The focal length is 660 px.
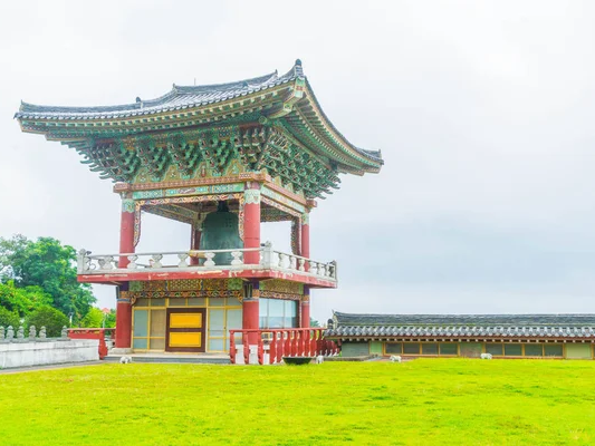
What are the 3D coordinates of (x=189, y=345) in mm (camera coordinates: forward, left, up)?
(25712, 4216, -4761)

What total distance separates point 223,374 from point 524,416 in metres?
8.88

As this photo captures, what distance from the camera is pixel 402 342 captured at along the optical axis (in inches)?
1079

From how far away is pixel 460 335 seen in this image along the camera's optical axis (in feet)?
85.8

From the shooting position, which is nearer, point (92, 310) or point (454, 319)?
point (454, 319)

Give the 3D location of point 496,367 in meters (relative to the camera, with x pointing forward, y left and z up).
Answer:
(17.06, -5.18, -3.77)

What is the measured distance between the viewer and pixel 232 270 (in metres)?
23.8

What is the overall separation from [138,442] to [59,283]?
4471 centimetres

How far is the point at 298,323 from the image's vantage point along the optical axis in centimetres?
2990

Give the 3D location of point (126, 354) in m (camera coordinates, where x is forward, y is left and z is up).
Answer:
(26.06, 6.73, -5.17)

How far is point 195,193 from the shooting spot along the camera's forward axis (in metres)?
26.4

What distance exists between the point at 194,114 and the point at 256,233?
16.3 feet

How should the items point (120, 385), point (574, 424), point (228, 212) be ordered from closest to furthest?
point (574, 424)
point (120, 385)
point (228, 212)

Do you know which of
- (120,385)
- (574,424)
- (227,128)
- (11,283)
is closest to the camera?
(574,424)

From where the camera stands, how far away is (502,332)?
25800 mm

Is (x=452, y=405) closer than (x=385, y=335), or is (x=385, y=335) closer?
(x=452, y=405)

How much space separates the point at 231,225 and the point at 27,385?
1707cm

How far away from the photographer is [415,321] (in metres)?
27.5

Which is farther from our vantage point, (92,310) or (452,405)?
(92,310)

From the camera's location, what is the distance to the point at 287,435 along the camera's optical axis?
8.64m

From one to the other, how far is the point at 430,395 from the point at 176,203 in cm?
1749

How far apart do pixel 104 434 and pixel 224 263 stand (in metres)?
20.8

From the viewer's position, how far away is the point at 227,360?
75.4 ft
